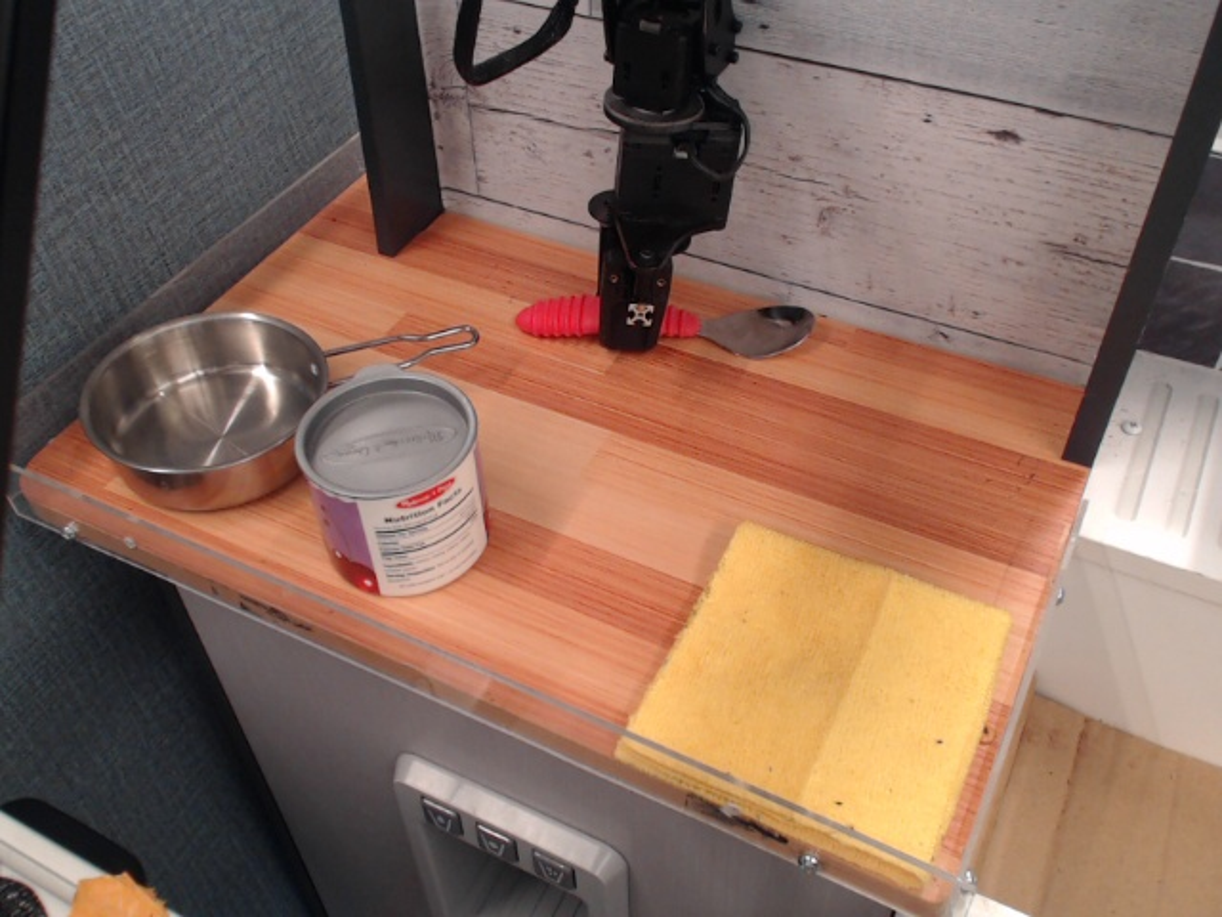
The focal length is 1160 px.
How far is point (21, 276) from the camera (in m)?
0.171
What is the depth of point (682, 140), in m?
0.458
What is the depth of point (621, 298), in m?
0.491
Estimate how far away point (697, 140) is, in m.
0.458
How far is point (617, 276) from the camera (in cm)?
48.3
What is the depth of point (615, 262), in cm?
48.1
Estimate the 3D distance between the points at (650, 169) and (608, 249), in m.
0.067
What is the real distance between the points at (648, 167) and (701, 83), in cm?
3.9
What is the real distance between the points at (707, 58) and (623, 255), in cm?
8.7
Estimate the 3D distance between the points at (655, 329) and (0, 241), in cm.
35.7
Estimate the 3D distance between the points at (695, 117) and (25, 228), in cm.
32.4
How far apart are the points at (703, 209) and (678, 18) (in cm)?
7.7
